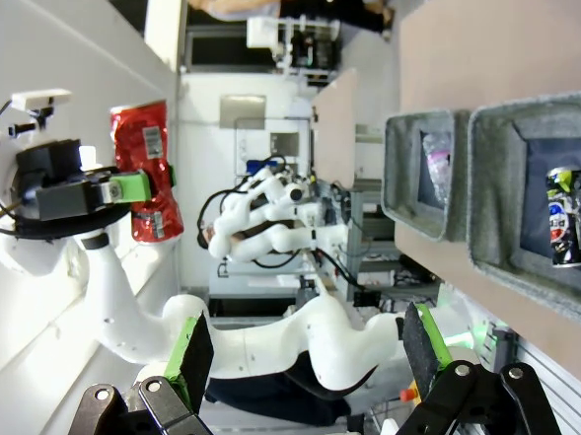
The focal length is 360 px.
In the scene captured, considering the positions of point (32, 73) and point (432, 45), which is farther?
point (32, 73)

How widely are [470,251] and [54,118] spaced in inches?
105.65

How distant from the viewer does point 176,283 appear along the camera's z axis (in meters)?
5.543

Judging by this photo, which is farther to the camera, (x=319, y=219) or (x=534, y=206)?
(x=319, y=219)

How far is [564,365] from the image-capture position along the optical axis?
13.24 inches

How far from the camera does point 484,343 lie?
0.699m

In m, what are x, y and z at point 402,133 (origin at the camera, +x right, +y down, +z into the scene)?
(0.257, -0.192, 0.786)

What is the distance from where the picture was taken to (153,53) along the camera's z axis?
173.64 inches

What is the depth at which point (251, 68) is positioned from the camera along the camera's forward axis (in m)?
5.974

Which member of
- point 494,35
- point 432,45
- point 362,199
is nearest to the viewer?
point 494,35

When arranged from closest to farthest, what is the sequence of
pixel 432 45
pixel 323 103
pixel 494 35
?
1. pixel 494 35
2. pixel 432 45
3. pixel 323 103

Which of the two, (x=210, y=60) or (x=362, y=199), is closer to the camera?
(x=362, y=199)

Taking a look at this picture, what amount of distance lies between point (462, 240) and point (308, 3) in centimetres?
292.6

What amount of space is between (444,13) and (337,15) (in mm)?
2673

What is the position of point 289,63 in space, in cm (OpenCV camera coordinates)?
(-1.0, -217.2, 480.1)

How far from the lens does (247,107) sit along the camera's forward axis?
235.09 inches

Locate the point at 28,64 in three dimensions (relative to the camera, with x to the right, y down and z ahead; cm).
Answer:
(-165.2, -97.9, 170.5)

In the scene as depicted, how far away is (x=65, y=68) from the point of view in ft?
7.230

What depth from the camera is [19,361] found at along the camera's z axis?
5.358 feet

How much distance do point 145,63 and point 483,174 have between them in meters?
4.626

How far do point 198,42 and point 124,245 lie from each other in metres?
4.239

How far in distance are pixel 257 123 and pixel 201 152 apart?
3.503 feet

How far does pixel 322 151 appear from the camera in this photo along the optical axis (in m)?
2.315
